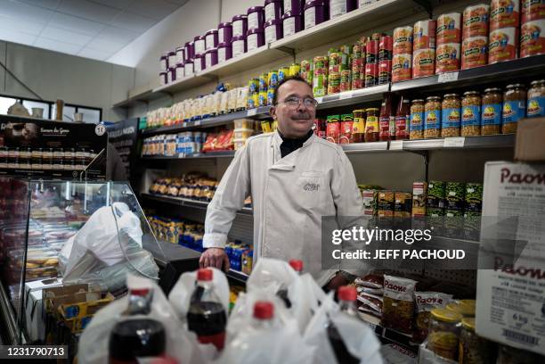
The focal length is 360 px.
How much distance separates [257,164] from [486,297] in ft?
4.35

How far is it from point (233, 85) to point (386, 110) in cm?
200

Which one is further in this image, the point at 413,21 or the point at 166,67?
the point at 166,67

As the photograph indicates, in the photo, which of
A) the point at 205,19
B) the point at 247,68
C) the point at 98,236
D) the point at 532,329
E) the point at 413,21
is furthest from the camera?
the point at 205,19

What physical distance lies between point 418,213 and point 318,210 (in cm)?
56

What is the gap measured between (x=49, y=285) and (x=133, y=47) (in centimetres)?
619

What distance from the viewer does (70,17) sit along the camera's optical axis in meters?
5.80

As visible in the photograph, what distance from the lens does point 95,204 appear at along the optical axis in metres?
1.99

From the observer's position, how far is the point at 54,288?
4.84ft

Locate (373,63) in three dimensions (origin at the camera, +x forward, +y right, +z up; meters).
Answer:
(2.21, 0.62, 0.72)

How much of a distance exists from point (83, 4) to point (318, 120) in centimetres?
458

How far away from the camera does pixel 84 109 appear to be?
6602 mm

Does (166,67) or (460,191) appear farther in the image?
(166,67)

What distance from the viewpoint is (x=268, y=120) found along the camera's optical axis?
3252 mm

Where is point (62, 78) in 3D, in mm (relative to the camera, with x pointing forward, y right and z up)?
(6129, -3563, 1747)

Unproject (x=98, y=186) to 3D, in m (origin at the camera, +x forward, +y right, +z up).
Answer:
(1.96, -0.95, -0.02)

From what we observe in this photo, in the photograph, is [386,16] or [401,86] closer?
[401,86]

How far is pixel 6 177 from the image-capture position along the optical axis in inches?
86.5

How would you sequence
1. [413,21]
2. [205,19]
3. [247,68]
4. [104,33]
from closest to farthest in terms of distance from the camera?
[413,21] < [247,68] < [205,19] < [104,33]

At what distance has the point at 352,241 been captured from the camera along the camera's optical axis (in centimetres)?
195

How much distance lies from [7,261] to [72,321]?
4.86ft

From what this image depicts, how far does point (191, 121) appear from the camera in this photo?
12.8 feet

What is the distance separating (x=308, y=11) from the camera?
2.71 meters
